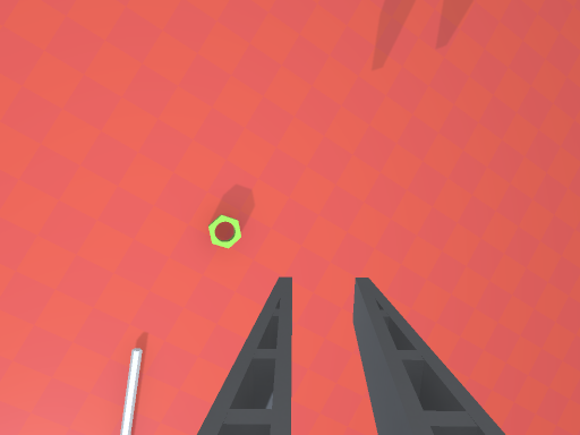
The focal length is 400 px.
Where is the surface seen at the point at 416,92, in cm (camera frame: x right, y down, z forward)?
(6.2, -6.1, 19.6)

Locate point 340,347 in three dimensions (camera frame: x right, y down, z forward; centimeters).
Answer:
(2.4, 6.3, 19.5)

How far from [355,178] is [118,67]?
11.4 centimetres

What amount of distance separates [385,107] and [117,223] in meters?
0.13

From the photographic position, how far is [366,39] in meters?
0.19

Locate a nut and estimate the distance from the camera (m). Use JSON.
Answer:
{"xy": [232, 238], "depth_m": 0.174}

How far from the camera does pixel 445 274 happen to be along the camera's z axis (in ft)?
0.67

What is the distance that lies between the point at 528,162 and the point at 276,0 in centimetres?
15.2

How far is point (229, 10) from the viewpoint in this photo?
0.17 meters

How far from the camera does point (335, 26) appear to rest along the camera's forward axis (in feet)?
0.61

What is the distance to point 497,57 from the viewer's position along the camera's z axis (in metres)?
0.20

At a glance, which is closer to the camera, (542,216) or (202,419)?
(202,419)

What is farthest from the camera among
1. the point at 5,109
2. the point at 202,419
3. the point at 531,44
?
the point at 531,44

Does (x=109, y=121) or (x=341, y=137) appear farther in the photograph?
(x=341, y=137)

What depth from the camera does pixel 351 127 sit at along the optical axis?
190 mm

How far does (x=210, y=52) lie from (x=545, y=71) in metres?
0.17

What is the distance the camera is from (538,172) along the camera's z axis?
0.702 feet

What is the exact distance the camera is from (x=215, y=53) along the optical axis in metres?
0.17
